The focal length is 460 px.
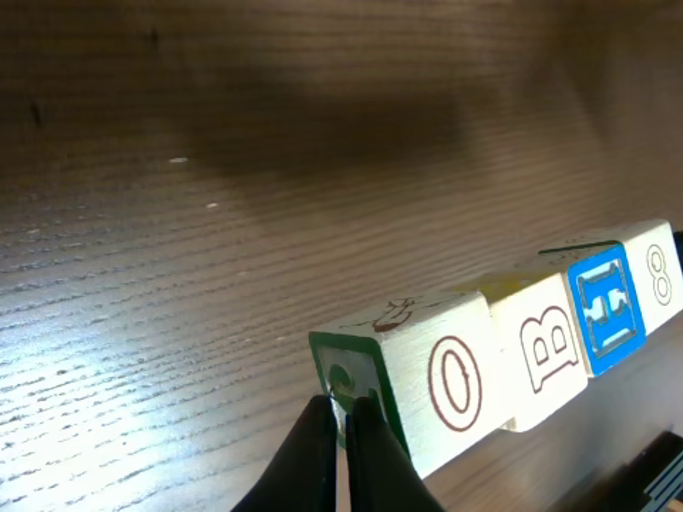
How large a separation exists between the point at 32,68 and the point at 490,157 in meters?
0.191

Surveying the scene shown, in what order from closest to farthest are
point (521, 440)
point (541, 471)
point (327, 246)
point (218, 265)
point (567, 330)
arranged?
1. point (567, 330)
2. point (218, 265)
3. point (327, 246)
4. point (521, 440)
5. point (541, 471)

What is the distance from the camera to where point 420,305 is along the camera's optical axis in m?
0.106

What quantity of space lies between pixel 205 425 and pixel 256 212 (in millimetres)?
81

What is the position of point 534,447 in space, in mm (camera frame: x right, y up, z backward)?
(135, -134, -321)

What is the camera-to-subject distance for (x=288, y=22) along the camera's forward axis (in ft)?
0.516

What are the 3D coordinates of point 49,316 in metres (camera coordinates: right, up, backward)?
(-0.085, -0.018, -0.134)

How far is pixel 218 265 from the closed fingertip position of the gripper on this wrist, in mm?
84

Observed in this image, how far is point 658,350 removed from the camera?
423 millimetres

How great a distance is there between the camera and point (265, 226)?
0.551 feet

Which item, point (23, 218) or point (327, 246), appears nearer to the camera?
point (23, 218)

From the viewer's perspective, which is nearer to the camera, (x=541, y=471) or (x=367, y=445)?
(x=367, y=445)

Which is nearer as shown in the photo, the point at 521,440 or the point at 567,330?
the point at 567,330

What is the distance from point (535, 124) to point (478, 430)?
198 millimetres

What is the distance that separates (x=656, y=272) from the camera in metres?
0.142

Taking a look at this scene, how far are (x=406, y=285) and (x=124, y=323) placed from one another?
0.397ft

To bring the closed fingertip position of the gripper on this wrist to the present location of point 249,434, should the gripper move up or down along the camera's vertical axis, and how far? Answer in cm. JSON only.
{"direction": "down", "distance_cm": 3.7}

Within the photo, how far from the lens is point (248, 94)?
15.4cm

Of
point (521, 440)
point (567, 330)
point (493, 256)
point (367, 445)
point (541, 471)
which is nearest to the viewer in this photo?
point (367, 445)

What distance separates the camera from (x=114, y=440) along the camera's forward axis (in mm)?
152

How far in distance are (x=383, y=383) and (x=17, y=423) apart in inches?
4.55

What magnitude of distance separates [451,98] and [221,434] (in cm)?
17.2

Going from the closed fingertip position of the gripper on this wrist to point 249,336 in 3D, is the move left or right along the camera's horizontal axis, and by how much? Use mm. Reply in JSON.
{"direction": "left", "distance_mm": 34}

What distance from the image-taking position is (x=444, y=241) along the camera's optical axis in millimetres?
224

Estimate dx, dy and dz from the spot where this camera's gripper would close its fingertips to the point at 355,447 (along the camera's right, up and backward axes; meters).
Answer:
(0.003, 0.003, 0.021)

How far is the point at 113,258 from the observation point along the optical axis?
0.462 ft

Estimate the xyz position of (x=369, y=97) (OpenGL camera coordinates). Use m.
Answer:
(0.011, 0.063, -0.183)
